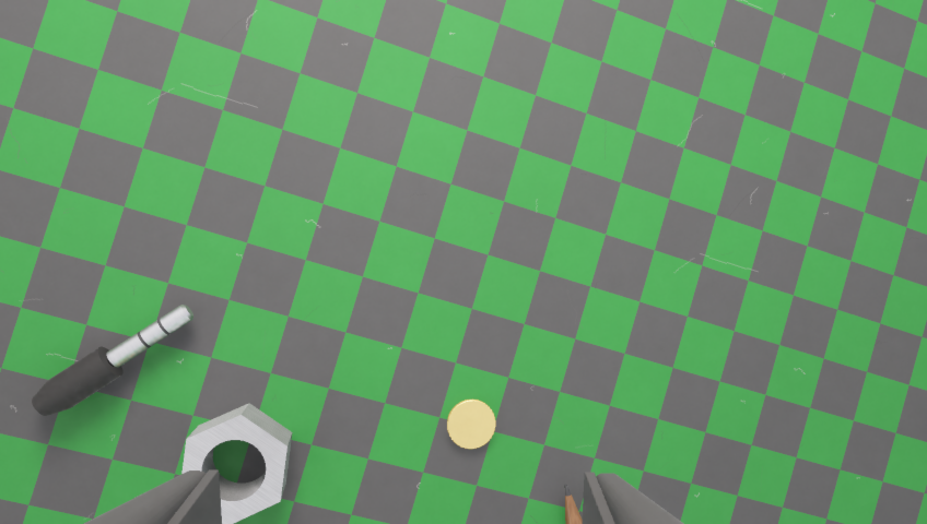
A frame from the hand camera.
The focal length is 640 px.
How far the fingers are from the plug at (103, 365) (cm)? Answer: about 14.2 centimeters
How much lateral travel brings the tool tip in line with the nut at (251, 431) (cm)? Answer: left by 5.8 centimeters
aim check on the point at (92, 401), tolerance 5 centimeters
Reply YES or NO. Answer: NO
What distance lies between the coin at (471, 424) and the tips of the gripper (cm)? Answer: about 12.6 centimeters
Is the point at (387, 321) on the left or right of the gripper as seen in the photo? Answer: left
fingertips to the point at (527, 348) under 6 centimeters? Reply YES or NO. Answer: NO
Determine if the end effector, advanced 4 centimeters along its pointing direction, would still be short of the nut at (251, 431). Reply YES or NO. Answer: YES
